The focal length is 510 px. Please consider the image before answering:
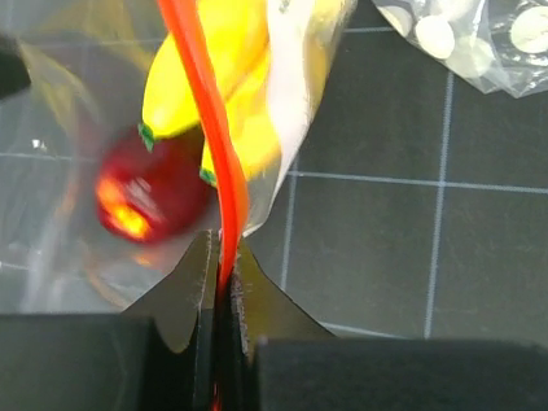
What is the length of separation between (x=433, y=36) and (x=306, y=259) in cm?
17.7

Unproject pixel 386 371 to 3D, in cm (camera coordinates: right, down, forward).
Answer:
(0.7, 1.1, 3.5)

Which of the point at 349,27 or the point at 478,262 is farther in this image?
the point at 349,27

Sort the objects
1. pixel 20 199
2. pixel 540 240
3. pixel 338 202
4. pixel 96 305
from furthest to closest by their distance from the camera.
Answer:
pixel 20 199 > pixel 96 305 > pixel 338 202 > pixel 540 240

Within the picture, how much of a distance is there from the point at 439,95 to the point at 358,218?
0.101m

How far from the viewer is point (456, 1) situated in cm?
33.8

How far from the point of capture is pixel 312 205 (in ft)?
1.250

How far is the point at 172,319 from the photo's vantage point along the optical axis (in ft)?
0.280

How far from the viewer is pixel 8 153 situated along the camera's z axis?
0.487m

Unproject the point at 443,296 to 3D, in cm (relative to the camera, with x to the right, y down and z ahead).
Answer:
(11.2, 6.0, 35.1)

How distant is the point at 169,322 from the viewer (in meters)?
0.084

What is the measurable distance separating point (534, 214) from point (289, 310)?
0.290 m

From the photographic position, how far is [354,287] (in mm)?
370

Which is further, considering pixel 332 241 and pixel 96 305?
pixel 96 305

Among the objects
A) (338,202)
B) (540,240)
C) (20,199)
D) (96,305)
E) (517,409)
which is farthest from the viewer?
(20,199)

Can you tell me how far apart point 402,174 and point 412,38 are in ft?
0.309

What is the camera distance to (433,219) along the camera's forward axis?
35.4 cm

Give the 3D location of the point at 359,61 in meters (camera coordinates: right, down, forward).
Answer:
(0.062, -0.105, 0.373)

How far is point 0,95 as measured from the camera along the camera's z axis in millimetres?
144

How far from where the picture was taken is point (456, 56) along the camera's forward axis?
0.339 meters

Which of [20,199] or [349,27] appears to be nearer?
[349,27]

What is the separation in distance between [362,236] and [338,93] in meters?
0.105
